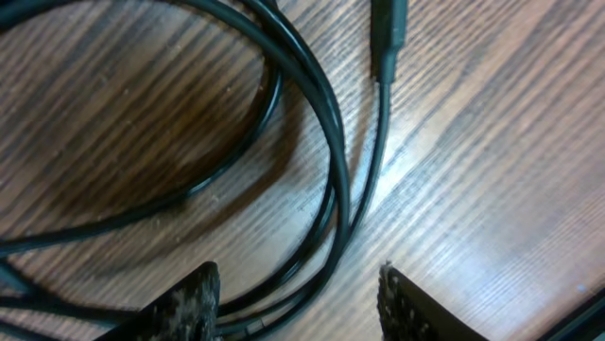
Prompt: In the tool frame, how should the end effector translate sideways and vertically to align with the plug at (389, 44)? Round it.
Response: Right 3 cm, then up 7 cm.

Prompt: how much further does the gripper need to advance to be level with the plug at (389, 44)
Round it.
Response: Approx. 3 cm.

